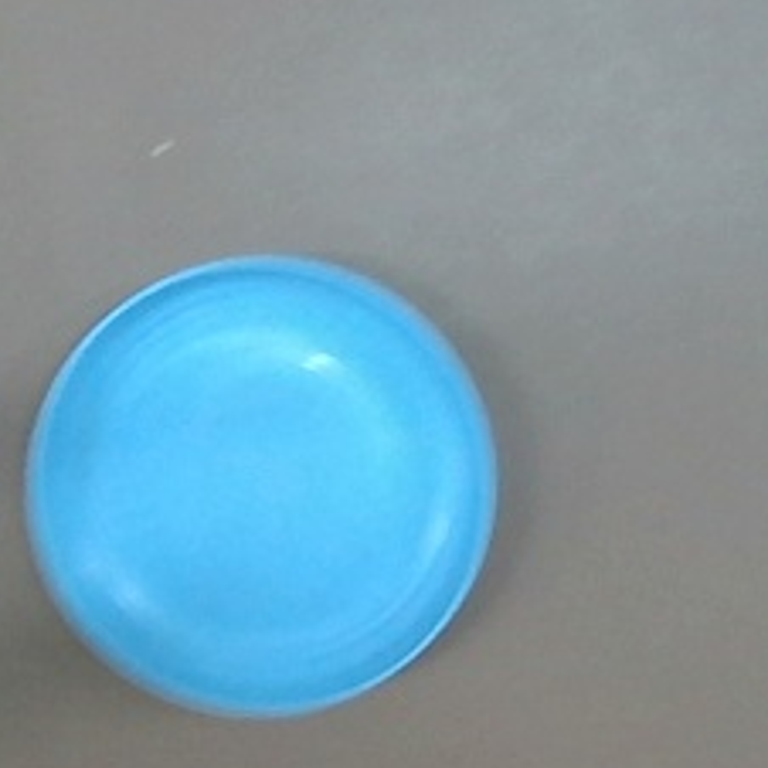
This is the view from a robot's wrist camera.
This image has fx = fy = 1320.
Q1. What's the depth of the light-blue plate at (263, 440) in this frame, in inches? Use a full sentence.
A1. The estimated depth of the light-blue plate at (263, 440) from the camera is 22.6 inches.

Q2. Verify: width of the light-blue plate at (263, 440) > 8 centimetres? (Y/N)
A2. Y

